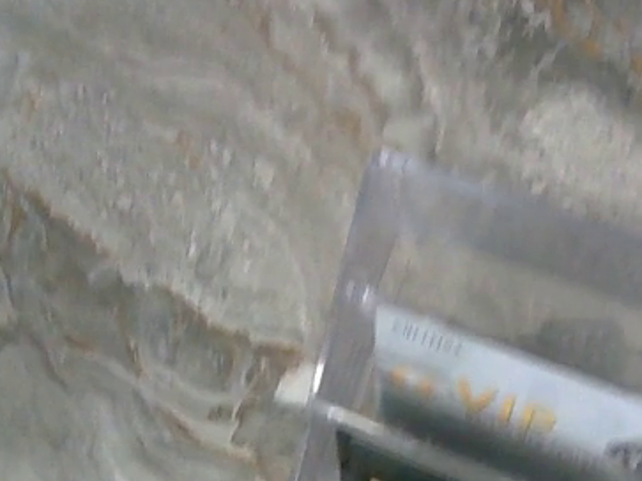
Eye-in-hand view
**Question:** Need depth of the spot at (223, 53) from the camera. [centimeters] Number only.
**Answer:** 25.3

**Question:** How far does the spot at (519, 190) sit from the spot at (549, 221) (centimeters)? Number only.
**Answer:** 1.4

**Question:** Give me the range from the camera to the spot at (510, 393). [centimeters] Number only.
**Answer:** 16.5

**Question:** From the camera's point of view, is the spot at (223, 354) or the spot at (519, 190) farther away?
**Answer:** spot at (223, 354)

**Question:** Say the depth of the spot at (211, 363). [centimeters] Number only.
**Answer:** 25.0

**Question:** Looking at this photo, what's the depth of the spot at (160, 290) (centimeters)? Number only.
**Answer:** 25.9

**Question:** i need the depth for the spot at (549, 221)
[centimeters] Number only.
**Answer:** 20.7

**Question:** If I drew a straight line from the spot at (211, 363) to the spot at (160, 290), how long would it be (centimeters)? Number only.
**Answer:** 3.3

